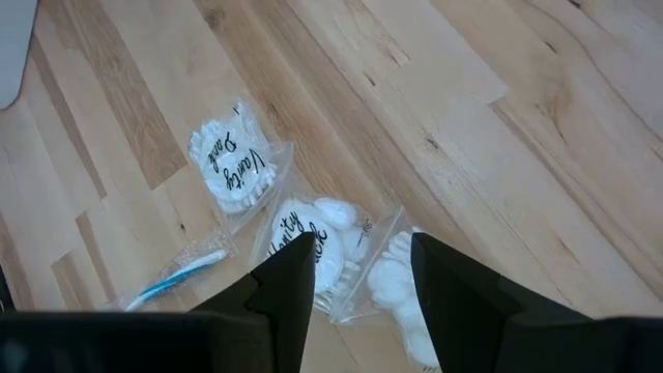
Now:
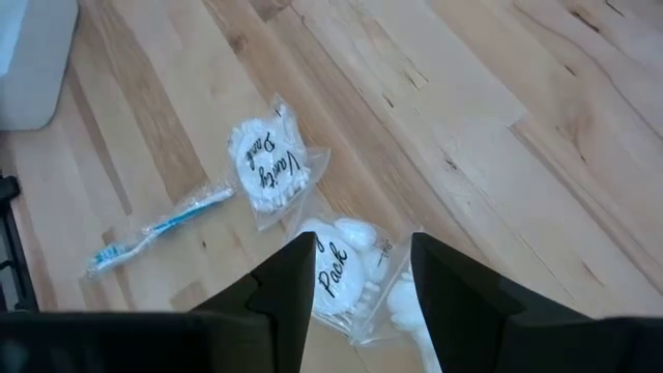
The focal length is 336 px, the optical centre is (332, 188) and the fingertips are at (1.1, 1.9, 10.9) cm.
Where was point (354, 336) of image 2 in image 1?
[335, 314]
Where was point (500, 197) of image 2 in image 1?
[481, 176]
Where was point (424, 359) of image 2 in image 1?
[404, 338]
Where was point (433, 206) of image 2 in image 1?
[414, 185]
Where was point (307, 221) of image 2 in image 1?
[286, 201]
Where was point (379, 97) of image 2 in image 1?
[360, 76]
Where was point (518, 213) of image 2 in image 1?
[498, 192]
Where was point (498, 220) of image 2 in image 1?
[479, 199]
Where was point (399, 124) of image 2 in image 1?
[380, 103]
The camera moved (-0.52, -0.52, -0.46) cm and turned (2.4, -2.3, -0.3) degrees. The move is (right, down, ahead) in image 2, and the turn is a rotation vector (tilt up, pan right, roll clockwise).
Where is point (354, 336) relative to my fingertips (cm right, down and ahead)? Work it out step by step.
Same point in image 1: (335, 314)
Lens distortion: small
Corrected for the turn = (335, 314) rotated by (-2.4, 2.3, 0.3) degrees = (348, 331)
Parallax in x = 348 - 354 = -6 px, too small to triangulate
Estimated depth ≈ 24.8 cm
Right of the camera = (x - centre x) · depth / focal length = (354 - 332) · 24.8 / 336 = 1.6 cm
Down from the camera = (y - centre y) · depth / focal length = (336 - 188) · 24.8 / 336 = 10.9 cm
Offset = (right, down, depth) - fingertips = (1.6, 10.9, 24.8) - (1.1, 1.9, 10.9) = (0.5, 9.0, 13.9) cm
Would the fingertips close on that exact spot? no
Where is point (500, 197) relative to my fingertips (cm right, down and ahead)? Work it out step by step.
Same point in image 1: (481, 176)
Lens distortion: small
Corrected for the turn = (481, 176) rotated by (-2.4, 2.3, 0.3) degrees = (497, 191)
Parallax in y = 191 - 197 = -6 px, too small to triangulate
Estimated depth ≈ 25.9 cm
Right of the camera ≈ 13.1 cm
Down from the camera ≈ 0.7 cm
Offset = (right, down, depth) - fingertips = (13.1, 0.7, 25.9) - (1.1, 1.9, 10.9) = (12.0, -1.2, 15.0) cm
Would the fingertips close on that exact spot? no
